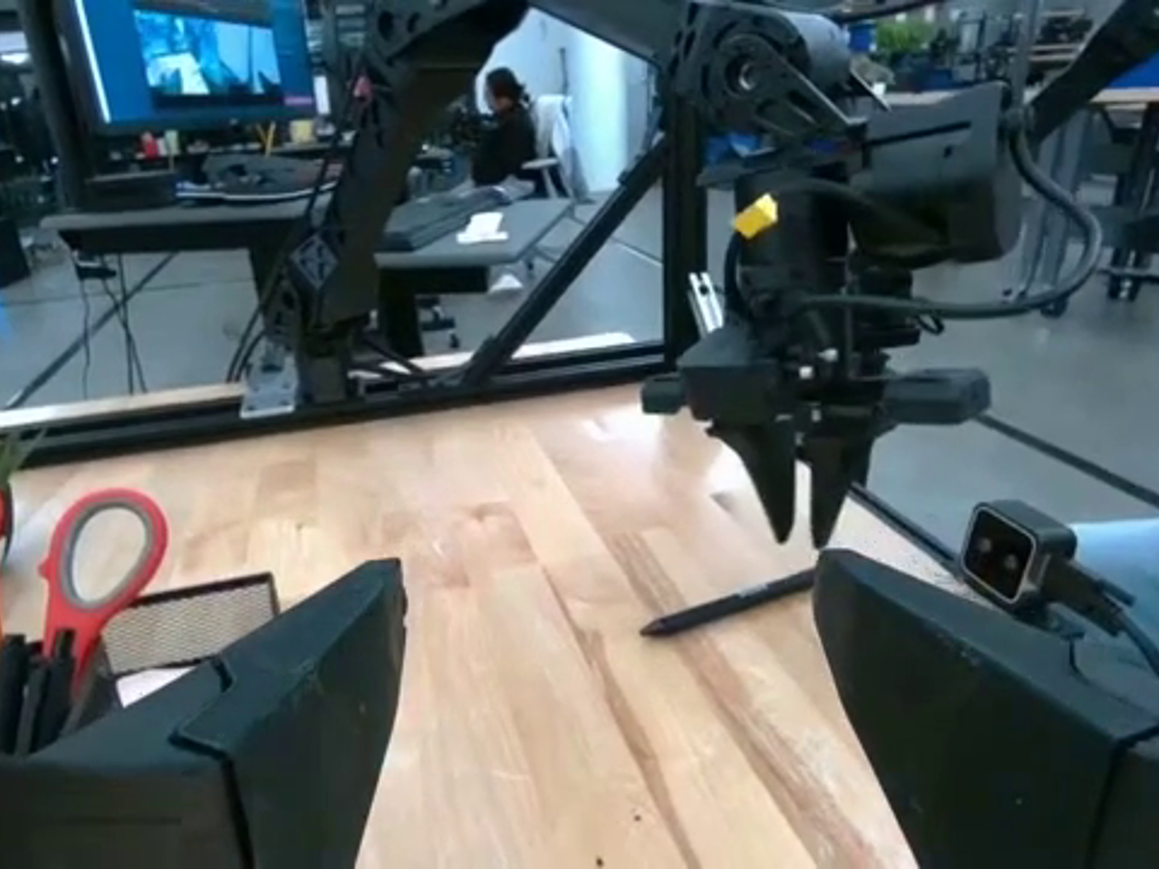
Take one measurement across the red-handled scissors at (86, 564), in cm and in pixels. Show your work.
Real span: about 3.6 cm
Opposite edges: (51, 539), (132, 599)
Span in the image = sqrt((132 - 51)^2 + (599 - 539)^2) = 101 px
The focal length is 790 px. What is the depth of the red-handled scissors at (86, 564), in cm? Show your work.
Depth = focal length * real span / span in the image = 790 * 3.6 / 101 = 28.2 cm
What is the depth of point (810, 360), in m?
0.359
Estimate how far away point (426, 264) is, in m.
1.157
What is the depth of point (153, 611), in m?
0.399
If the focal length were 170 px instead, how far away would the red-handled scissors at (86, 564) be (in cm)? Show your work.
Depth = focal length * real span / span in the image = 170 * 3.6 / 101 = 6.1 cm
